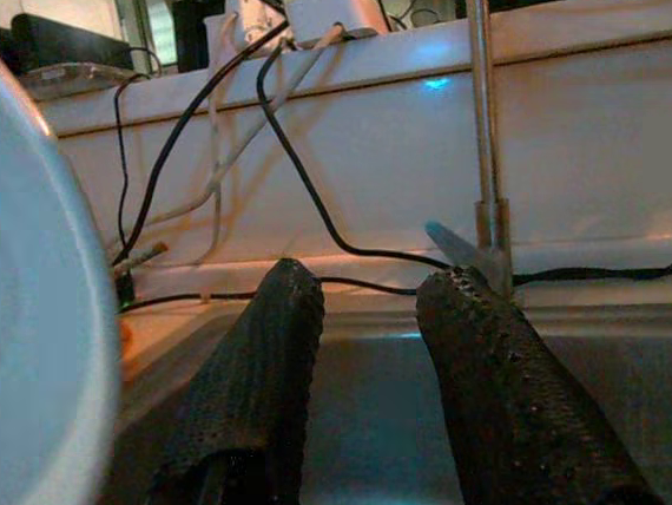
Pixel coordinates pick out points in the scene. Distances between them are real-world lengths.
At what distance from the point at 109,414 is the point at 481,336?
7.6cm

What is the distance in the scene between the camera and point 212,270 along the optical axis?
0.502 m

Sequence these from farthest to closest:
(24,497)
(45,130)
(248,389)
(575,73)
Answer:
(575,73)
(24,497)
(45,130)
(248,389)

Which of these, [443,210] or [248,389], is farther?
[443,210]

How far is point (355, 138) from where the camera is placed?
16.62 inches

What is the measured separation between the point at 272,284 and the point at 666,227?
0.413 m

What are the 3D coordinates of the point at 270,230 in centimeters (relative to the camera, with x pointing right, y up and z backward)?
(-6.6, 2.2, -47.5)

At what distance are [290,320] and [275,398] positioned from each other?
0.018 meters

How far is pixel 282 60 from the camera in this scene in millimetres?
410

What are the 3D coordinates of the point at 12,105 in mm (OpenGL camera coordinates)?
(-60, 27, -86)

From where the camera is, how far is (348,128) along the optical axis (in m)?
0.422

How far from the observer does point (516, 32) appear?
0.363m

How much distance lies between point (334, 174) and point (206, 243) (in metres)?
0.163

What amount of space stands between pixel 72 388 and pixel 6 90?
0.066 meters

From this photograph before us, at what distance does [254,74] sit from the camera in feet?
1.406

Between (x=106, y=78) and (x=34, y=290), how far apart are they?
16.06 inches

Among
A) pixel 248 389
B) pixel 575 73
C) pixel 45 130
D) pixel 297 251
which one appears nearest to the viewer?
pixel 248 389

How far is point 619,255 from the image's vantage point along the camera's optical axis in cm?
39.7

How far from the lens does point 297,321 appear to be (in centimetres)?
8.3

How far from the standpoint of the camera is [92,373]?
0.098 meters

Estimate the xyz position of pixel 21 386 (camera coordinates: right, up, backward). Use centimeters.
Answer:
(-8.4, -3.6, -12.7)

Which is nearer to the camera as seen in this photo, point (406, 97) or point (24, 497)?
point (24, 497)

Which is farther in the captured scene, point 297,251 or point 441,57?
point 297,251
